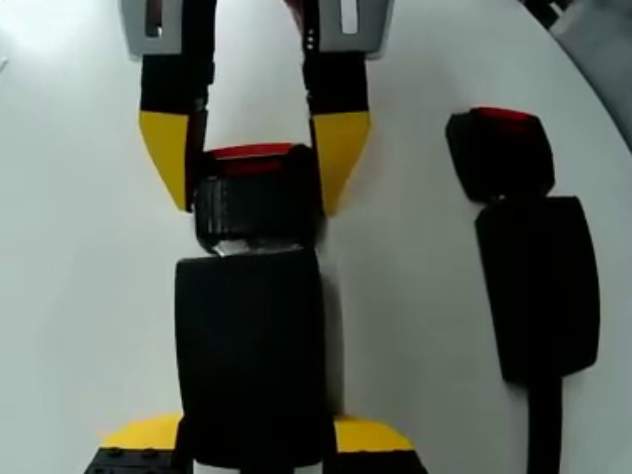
Query: How far away from the viewer does the point at (456, 284) sit? Answer in cm.
Result: 14.3cm
Query: Not the pixel distance, the real one: how far is the point at (402, 157) from the point at (34, 419)? Answer in cm.
Result: 21.8cm
Query: Of the point at (100, 68) and the point at (402, 157), which is a longer way from the camera?
Result: the point at (100, 68)
